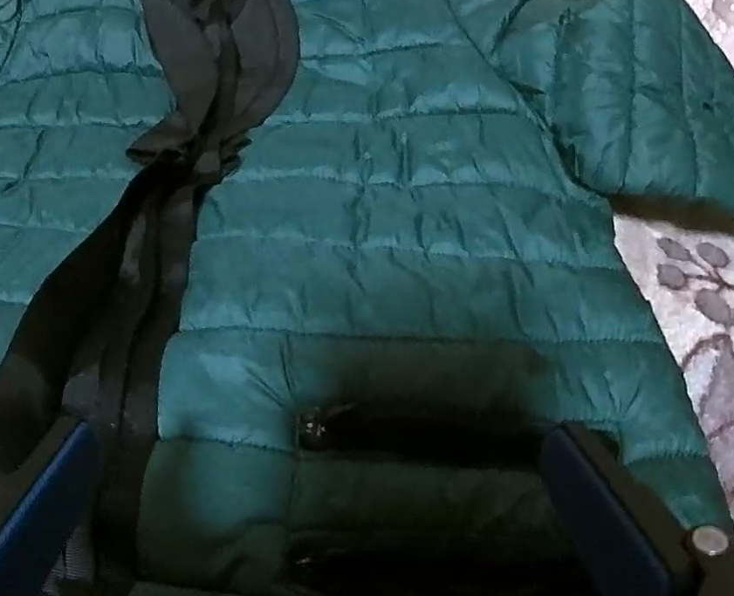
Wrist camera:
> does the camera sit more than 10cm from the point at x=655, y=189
yes
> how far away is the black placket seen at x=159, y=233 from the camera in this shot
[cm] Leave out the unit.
21.5
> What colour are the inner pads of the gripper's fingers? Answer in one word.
Blue
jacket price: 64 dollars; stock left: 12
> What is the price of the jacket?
The jacket costs 64 dollars.
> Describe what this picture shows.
A teal quilted puffer jacket with a dark front zip area lies on a floral-patterned surface, with two gripper fingers at the bottom of the view.
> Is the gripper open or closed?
It is open.
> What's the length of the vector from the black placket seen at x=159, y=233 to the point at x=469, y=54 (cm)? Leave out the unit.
19.9
